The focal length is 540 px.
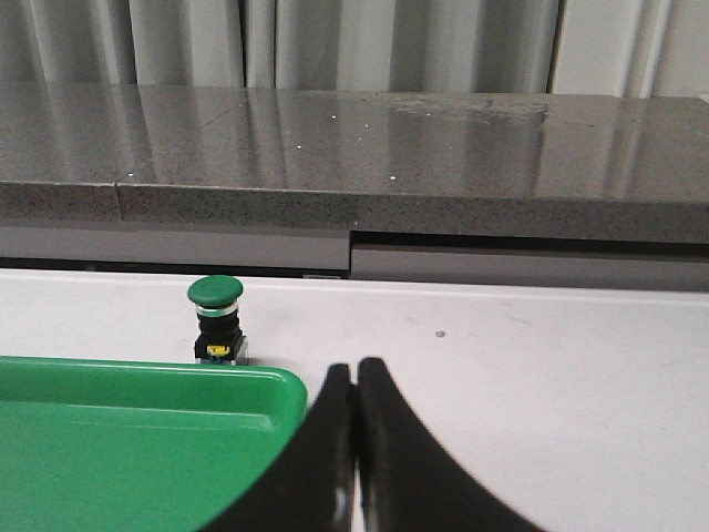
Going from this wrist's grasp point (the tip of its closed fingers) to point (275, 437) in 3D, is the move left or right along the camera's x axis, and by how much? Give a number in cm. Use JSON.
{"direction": "left", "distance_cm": 5.3}

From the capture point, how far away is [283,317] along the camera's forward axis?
0.494 m

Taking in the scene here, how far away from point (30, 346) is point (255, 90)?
65.5 centimetres

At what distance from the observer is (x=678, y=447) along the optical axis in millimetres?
358

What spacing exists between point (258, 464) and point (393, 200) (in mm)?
267

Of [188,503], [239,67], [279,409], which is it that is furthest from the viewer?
[239,67]

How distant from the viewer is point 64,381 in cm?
38.3

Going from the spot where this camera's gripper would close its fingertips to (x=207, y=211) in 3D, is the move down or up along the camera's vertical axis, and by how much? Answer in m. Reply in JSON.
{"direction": "up", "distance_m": 0.072}

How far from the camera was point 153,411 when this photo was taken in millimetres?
379

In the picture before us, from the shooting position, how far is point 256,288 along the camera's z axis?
53.9 cm

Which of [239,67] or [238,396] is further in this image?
[239,67]

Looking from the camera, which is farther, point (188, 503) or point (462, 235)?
point (462, 235)

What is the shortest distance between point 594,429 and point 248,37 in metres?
0.836

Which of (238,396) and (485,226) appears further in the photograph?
(485,226)

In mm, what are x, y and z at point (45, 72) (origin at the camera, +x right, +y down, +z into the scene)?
(-555, -328, 1002)

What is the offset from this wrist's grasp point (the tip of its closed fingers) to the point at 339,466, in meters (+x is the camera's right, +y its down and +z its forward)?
(-0.005, -0.003, -0.042)

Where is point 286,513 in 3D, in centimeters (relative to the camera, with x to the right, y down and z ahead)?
(-0.8, 3.0, 6.4)

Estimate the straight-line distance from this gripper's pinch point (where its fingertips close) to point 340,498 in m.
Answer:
0.050

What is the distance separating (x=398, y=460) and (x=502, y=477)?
0.957 feet

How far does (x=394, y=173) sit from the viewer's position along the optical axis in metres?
0.564

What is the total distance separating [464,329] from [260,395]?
193 millimetres

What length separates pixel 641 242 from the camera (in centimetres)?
52.7

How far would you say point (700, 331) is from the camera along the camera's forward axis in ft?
1.582

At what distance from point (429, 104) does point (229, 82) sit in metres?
0.370

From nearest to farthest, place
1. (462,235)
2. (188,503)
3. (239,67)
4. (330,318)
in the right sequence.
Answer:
(188,503), (330,318), (462,235), (239,67)

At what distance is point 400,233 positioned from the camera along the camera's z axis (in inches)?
21.41

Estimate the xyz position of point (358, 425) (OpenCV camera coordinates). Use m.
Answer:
(0.001, 0.028, 0.088)
